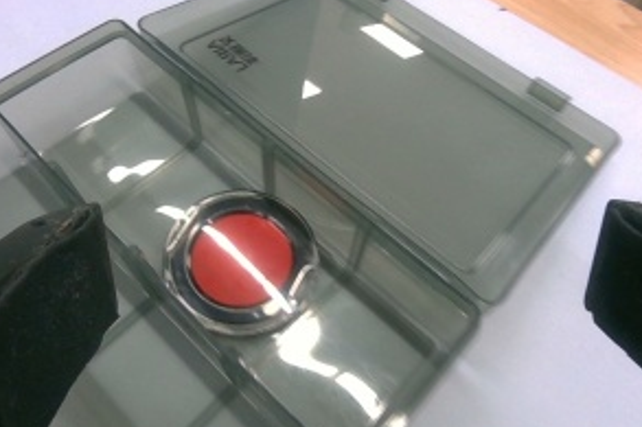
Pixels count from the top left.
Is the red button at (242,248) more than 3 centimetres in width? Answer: Yes.
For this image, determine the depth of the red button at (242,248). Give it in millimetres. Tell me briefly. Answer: The red button at (242,248) is at a depth of 194 millimetres.
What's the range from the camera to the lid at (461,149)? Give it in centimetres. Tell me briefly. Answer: Relative to the camera, the lid at (461,149) sits at a depth of 23.3 centimetres.
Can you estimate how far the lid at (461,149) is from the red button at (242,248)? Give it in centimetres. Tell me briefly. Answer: distance from the red button at (242,248) to the lid at (461,149) is roughly 11.8 centimetres
